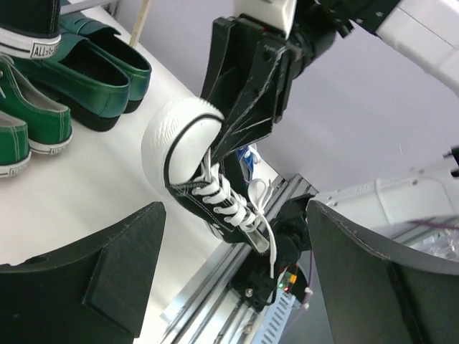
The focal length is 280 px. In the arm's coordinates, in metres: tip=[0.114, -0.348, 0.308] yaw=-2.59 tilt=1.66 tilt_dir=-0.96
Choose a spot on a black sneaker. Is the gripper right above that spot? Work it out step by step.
Black sneaker: at (29, 21)
Where the gripper would land: (107, 341)
Error right in the picture: about -0.180 m
Error up in the picture: about 0.174 m
Picture right, in the arm's axes = (cos(yaw), sin(yaw)) = (cos(-2.59), sin(-2.59)) = (-0.852, -0.524)
Picture up, in the arm's axes = (-sin(yaw), cos(yaw)) = (0.524, -0.852)
Move = error right * picture right + error up * picture up = -0.180 * (-0.852, -0.524) + 0.174 * (0.524, -0.852) = (0.245, -0.054) m
Target = tip + move = (0.114, -0.348) + (0.245, -0.054) = (0.359, -0.402) m
Distance to move = sqrt(0.245^2 + (-0.054)^2) = 0.251 m
Lined up (within 0.02 m)? 0.251 >= 0.02, so no
